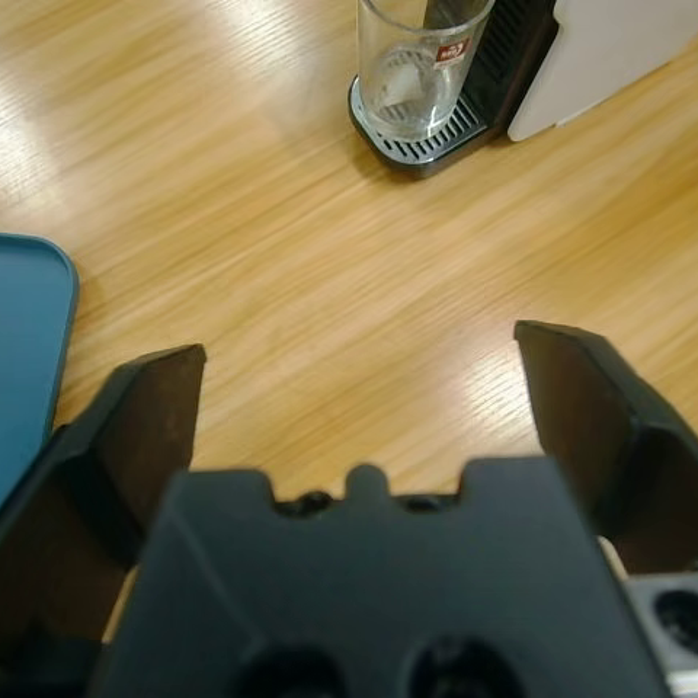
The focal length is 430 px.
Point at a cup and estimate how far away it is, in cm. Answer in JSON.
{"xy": [418, 44], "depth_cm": 21.4}
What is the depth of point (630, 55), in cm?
28.5
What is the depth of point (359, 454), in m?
0.285
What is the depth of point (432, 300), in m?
0.303
